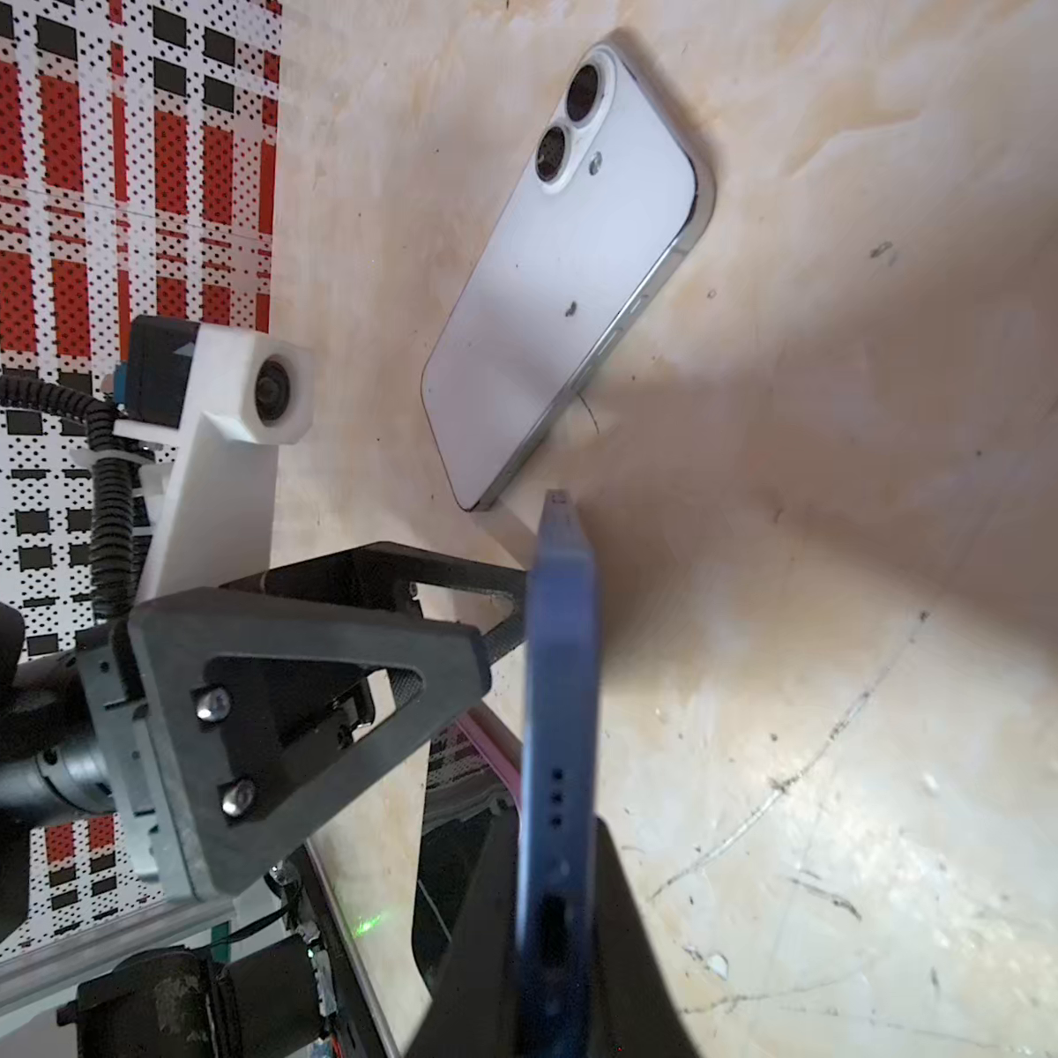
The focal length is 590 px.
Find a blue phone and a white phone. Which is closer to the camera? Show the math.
Blue phone: pixel (543, 839), depth ≈ 6.1 cm
White phone: pixel (607, 211), depth ≈ 17.2 cm
Comparison: 6.1 < 17.2
Closer: blue phone
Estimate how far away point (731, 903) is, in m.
0.158
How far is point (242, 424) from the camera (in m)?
0.169
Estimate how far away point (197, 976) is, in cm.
35.9
